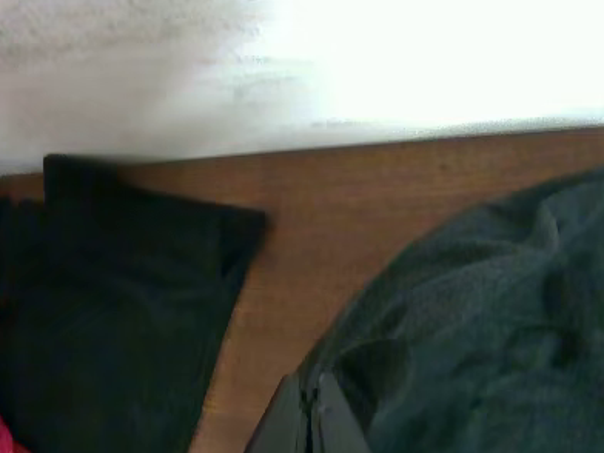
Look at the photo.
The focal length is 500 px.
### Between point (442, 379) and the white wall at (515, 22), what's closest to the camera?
The white wall at (515, 22)

